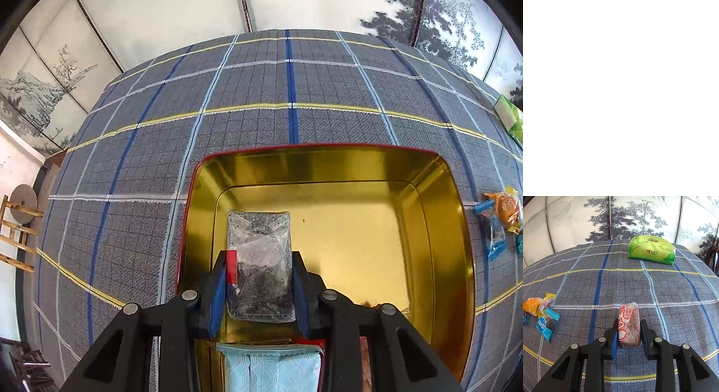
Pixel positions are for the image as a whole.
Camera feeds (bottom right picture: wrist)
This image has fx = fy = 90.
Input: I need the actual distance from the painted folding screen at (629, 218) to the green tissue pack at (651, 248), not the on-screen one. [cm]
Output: about 41.4 centimetres
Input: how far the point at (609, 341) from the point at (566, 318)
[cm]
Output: about 10.6 centimetres
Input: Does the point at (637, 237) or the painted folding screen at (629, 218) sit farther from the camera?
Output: the painted folding screen at (629, 218)
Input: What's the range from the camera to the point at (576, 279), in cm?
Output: about 20.7 centimetres
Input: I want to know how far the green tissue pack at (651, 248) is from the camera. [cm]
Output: about 21.9 centimetres
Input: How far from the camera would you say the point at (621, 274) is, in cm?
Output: about 20.6 centimetres
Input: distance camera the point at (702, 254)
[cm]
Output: about 59.5 centimetres
